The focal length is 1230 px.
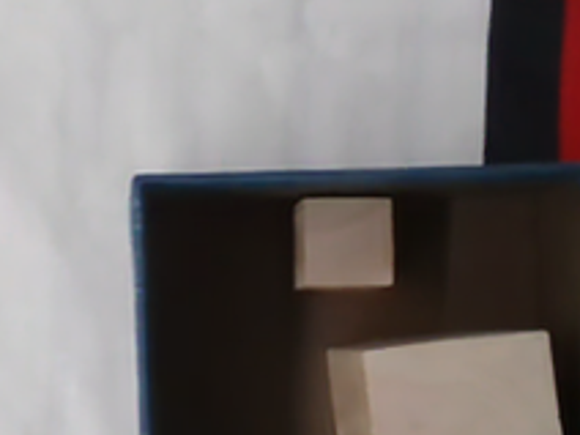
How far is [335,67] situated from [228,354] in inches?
4.35

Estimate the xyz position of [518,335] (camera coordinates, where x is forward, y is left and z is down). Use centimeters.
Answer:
(38.7, -7.0, 3.6)

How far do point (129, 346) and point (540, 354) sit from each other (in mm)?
140

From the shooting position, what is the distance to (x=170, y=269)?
428 mm

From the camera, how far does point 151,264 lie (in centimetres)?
42.6

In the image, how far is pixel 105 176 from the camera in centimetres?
43.5

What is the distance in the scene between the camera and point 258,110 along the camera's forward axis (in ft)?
1.463

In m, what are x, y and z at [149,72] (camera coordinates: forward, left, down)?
(0.441, 0.050, -0.052)

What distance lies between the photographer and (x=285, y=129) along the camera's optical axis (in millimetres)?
447

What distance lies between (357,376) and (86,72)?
0.477 ft

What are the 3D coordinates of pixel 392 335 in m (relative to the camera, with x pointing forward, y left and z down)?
(0.442, -0.036, 0.042)

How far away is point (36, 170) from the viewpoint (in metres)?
0.432

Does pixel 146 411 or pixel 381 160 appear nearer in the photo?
pixel 146 411

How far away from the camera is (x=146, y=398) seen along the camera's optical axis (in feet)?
1.179

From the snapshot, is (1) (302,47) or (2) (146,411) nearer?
(2) (146,411)

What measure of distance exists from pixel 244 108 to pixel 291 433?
11.7cm

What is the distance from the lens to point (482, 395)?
383 millimetres

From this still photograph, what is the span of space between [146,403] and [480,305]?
0.469 feet

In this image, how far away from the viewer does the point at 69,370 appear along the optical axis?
42.6cm

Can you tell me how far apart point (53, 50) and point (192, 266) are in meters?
0.092
